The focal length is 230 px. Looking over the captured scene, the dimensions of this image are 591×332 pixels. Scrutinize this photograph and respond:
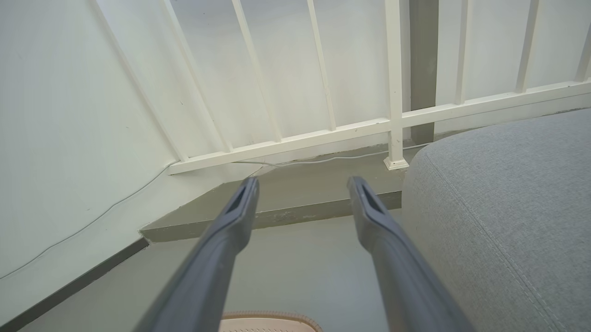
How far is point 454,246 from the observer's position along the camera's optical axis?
0.923ft

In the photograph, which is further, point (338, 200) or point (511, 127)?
point (338, 200)

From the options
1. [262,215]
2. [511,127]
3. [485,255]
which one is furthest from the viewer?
[262,215]

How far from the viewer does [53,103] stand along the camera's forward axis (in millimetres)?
621

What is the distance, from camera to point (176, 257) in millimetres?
792

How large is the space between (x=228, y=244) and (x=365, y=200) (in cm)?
5.4

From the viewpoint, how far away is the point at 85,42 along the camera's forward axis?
0.64 metres

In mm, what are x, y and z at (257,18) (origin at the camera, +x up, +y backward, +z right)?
(542, -809, -135)

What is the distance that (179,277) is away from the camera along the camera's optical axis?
6.1 cm

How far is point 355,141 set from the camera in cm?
96.4

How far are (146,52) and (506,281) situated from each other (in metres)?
1.01

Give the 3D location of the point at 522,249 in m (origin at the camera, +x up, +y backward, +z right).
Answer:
(-0.082, -0.208, 0.224)

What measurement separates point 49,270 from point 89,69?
67.7cm

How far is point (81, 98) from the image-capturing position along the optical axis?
659 millimetres

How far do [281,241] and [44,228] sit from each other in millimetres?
758

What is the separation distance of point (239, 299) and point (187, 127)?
2.123 ft

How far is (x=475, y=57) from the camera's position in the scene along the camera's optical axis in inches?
25.40

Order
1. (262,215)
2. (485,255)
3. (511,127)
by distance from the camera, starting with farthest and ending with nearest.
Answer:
1. (262,215)
2. (511,127)
3. (485,255)

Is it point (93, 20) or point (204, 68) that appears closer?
point (93, 20)

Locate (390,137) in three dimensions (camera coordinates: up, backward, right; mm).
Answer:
(97, -745, 319)

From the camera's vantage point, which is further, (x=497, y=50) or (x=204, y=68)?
(x=204, y=68)

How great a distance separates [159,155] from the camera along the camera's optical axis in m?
0.84

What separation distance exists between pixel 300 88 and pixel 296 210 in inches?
19.78
